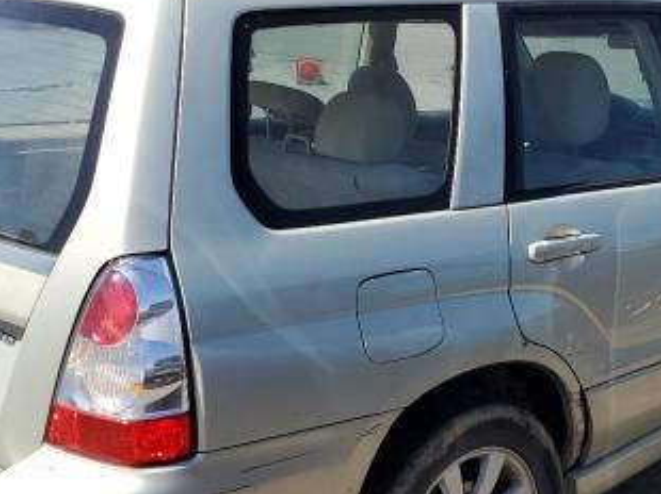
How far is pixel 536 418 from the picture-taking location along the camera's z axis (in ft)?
9.32

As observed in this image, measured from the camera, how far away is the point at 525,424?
109 inches

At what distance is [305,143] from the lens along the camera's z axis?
106 inches

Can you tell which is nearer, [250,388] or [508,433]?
[250,388]

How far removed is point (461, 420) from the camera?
103 inches

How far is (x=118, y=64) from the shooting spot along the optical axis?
232 centimetres

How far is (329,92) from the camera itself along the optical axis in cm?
285

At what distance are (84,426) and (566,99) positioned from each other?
5.42 ft

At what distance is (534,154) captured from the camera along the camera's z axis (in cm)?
287

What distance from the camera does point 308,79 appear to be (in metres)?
2.79

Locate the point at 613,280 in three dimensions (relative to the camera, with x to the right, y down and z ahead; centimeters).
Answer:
(77, 9, 290)

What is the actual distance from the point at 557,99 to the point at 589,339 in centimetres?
70

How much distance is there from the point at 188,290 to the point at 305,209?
1.20 ft

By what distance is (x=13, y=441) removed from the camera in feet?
7.62

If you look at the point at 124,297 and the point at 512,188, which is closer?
the point at 124,297

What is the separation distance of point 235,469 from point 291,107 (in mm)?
938

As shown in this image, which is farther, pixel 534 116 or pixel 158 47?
pixel 534 116

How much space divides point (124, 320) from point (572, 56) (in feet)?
5.37

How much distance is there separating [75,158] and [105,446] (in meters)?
0.62

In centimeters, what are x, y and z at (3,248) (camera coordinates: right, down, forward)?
(-71, 0, 242)

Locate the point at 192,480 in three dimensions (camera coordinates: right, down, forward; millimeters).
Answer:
(-277, 472, 2194)
